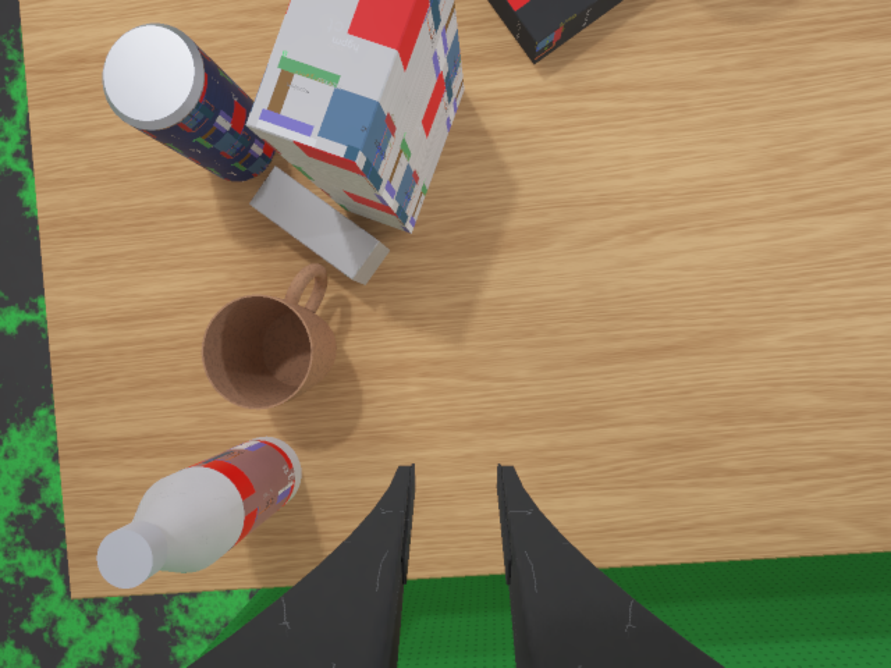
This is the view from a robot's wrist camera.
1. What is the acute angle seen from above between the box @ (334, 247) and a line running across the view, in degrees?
36°.
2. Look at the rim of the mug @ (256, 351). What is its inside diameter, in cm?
7.5 cm.
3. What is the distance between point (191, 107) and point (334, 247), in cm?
12.5 cm.
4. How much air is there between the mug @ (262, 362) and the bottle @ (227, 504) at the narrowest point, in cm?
3.7 cm.
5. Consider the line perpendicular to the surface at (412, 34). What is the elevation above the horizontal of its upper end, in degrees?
0°.
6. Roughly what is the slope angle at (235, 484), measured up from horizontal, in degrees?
90°.
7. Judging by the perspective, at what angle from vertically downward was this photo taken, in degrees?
5°.
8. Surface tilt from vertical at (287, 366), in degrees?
90°.
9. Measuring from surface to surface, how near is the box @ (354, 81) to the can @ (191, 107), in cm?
6.9 cm.
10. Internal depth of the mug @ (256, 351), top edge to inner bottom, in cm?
7.9 cm.
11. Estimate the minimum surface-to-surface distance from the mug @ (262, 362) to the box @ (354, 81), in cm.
5.0 cm.
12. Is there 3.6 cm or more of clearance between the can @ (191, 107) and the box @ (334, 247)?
No.
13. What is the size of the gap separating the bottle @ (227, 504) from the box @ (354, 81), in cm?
19.6 cm.
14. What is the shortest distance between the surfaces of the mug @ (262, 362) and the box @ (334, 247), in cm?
0.5 cm.
